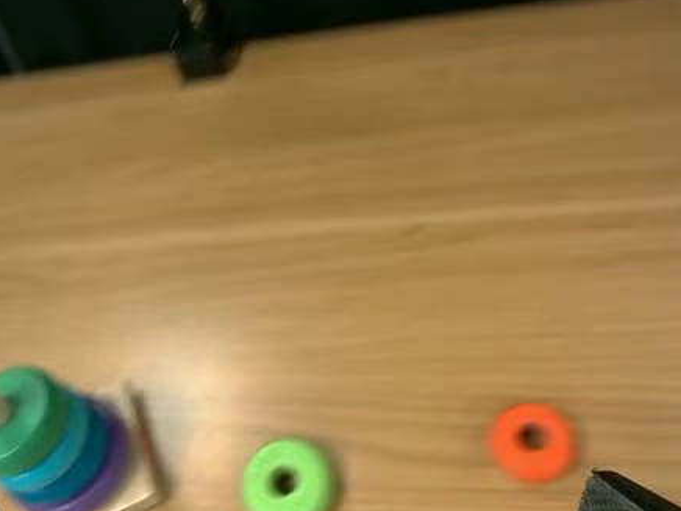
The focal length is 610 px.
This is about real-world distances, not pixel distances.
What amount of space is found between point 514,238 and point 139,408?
28.0 centimetres

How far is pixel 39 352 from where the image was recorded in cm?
43.1

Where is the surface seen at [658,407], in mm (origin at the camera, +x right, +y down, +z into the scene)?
(178, 86, 353)

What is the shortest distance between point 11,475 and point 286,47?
44.8 cm

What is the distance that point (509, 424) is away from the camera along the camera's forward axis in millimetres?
341

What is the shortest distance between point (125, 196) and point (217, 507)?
28.0 cm

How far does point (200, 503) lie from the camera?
35.4cm

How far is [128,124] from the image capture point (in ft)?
1.843

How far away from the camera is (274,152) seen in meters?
0.511

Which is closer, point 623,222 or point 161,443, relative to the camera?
point 161,443

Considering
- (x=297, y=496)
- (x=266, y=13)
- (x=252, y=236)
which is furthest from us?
(x=266, y=13)

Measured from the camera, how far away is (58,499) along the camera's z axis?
0.313 meters

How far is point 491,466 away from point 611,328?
115 mm

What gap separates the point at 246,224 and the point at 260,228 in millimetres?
13

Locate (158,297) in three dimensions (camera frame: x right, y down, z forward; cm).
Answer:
(-13.6, 3.2, 44.3)

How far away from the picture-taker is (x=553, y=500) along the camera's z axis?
33.2cm

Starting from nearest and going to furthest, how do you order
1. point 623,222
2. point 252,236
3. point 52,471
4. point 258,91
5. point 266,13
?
1. point 52,471
2. point 623,222
3. point 252,236
4. point 258,91
5. point 266,13

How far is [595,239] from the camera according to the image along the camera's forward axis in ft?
1.381

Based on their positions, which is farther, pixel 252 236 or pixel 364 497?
pixel 252 236

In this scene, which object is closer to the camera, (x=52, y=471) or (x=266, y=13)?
(x=52, y=471)

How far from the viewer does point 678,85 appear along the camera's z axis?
488 mm

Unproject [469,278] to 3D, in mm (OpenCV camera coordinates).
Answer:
(86, 16, 417)

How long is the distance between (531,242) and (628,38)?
8.79 inches
